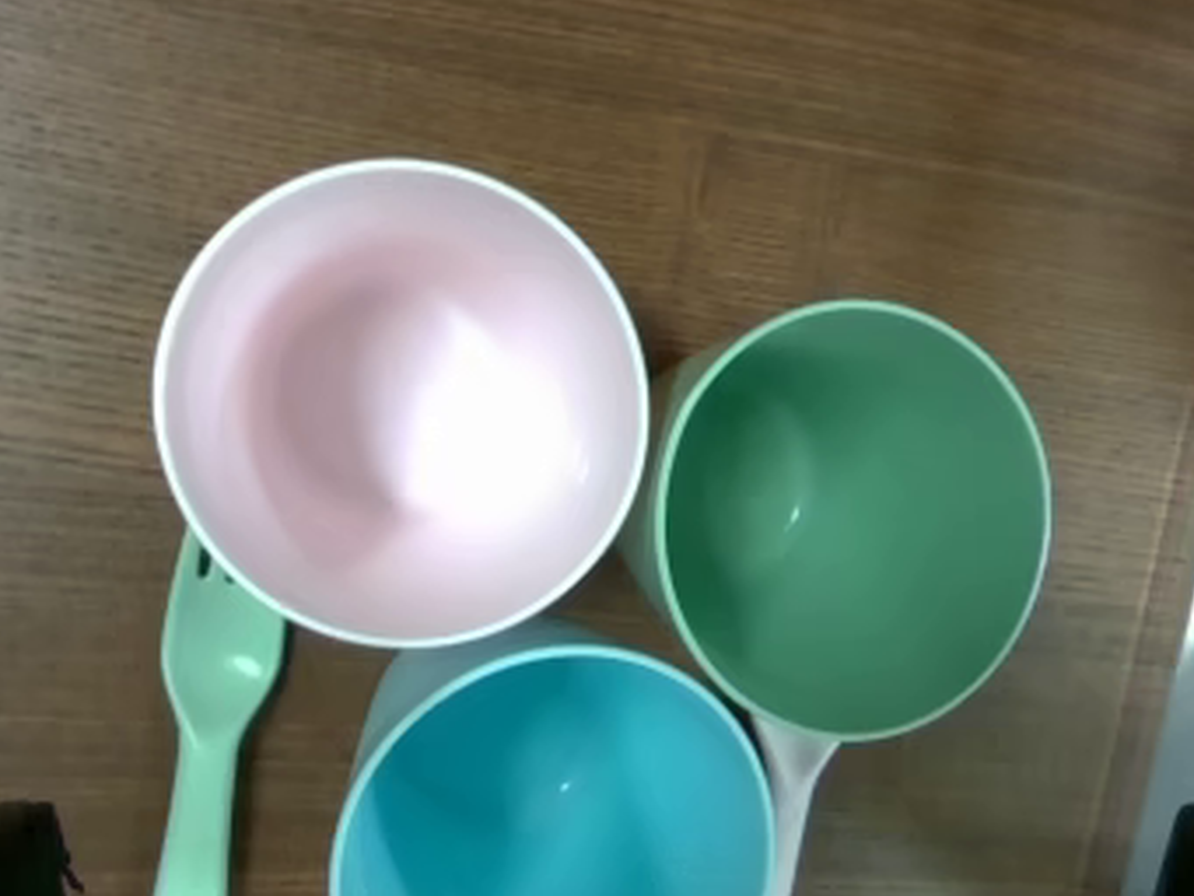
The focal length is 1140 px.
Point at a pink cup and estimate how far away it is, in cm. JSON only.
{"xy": [400, 372], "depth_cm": 25.5}
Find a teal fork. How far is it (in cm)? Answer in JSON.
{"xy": [222, 628], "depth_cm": 24.8}
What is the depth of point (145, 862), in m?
0.25
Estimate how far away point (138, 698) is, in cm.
24.9
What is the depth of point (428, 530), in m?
0.25
